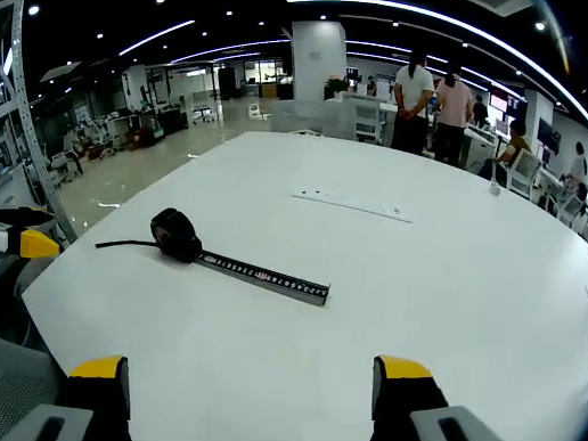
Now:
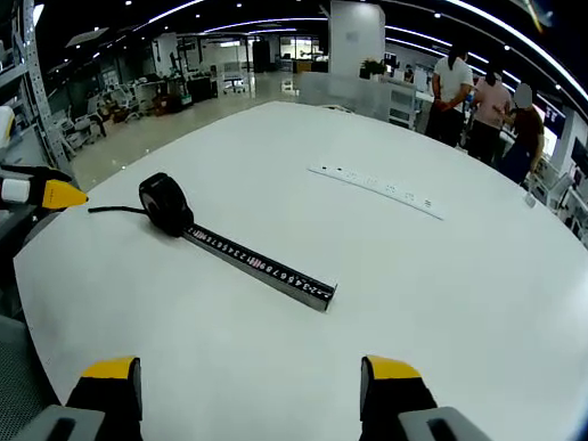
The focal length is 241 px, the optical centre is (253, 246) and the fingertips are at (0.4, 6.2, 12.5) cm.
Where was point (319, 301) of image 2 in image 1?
[317, 298]
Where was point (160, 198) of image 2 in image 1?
[173, 231]
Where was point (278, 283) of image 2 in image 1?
[283, 289]
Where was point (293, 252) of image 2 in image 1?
[289, 264]
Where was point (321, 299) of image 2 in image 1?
[319, 296]
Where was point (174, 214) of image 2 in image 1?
[185, 244]
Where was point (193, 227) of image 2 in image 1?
[202, 253]
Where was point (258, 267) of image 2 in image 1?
[265, 279]
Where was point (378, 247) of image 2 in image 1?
[359, 252]
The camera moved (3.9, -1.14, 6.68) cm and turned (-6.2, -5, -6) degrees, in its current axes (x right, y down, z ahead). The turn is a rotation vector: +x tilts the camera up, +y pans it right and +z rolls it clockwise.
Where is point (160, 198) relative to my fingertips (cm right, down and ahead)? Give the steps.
Match in image 1: (173, 231)
Lens distortion: too large to triangulate
Estimated depth ≈ 31.7 cm
Right of the camera ≈ -13.2 cm
Down from the camera ≈ -6.7 cm
Offset = (right, down, depth) - fingertips = (-13.2, -6.7, 31.7) - (0.4, 6.2, 12.5) = (-13.6, -12.9, 19.2) cm
Between the fingers? no
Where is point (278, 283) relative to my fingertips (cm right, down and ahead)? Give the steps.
Match in image 1: (283, 289)
Lens distortion: small
Corrected for the turn = (283, 289) rotated by (6.2, 5, 6) degrees = (301, 267)
Shift in x = 301 - 278 = 23 px
Pixels from centre = 301 - 253 = 48 px
Depth = (focal length * move right - pixels from centre * move ahead) / shift = (241 * 3.9 - 48 * 6.68) / 23 = (939.9 - 320.64) / 23 = 619.26 / 23 = 26.9 cm
Right of the camera = (x - centre x) * depth / focal length = (278 - 253) * 26.9 / 241 = 2.8 cm
Down from the camera = (y - centre y) * depth / focal length = (283 - 246) * 26.9 / 241 = 4.1 cm
Offset = (right, down, depth) - fingertips = (2.8, 4.1, 26.9) - (0.4, 6.2, 12.5) = (2.4, -2.1, 14.4) cm
Between the fingers? no
